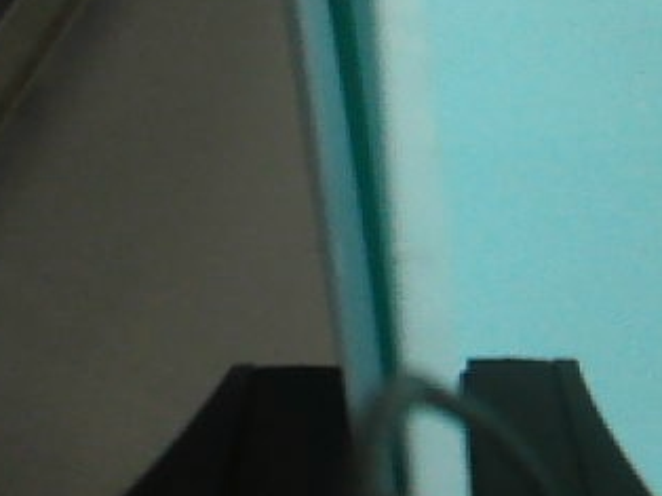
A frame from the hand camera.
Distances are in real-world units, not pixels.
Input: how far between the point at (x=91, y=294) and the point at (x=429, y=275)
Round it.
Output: About 97 cm, straight-line.
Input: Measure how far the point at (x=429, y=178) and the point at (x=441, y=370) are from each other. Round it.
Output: I get 2 cm.
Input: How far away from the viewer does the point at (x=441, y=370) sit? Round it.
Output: I'd estimate 10 cm.
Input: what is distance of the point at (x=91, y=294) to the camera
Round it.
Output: The point at (x=91, y=294) sits about 103 cm away.
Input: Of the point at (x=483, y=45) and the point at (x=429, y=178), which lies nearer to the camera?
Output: Pretty sure it's the point at (x=429, y=178).
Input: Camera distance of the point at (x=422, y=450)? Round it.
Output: Roughly 10 cm from the viewpoint.
